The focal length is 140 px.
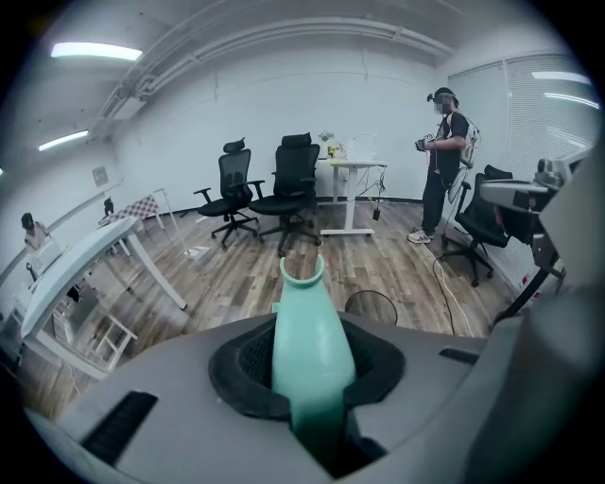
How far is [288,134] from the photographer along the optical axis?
6.485ft

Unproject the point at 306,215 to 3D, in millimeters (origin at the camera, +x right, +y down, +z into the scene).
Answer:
(52, -400, 2071)

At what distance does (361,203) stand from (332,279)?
5.907 ft

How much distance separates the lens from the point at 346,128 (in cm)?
182.3

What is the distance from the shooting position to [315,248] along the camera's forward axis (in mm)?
1395

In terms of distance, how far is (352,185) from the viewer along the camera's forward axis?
1192mm

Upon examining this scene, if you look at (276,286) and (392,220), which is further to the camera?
(392,220)

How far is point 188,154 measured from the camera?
2.164m

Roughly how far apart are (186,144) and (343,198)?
10.876 feet

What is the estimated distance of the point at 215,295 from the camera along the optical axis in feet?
3.222

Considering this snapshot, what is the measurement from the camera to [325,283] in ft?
3.367

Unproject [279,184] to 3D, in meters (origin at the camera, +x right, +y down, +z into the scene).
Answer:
(-0.263, -0.633, 1.495)

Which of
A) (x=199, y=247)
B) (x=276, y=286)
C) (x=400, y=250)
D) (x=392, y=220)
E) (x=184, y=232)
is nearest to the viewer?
(x=276, y=286)

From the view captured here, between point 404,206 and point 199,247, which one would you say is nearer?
point 199,247

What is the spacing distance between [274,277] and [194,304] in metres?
0.689

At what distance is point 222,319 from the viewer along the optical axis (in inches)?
32.34

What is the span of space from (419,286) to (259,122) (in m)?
2.977
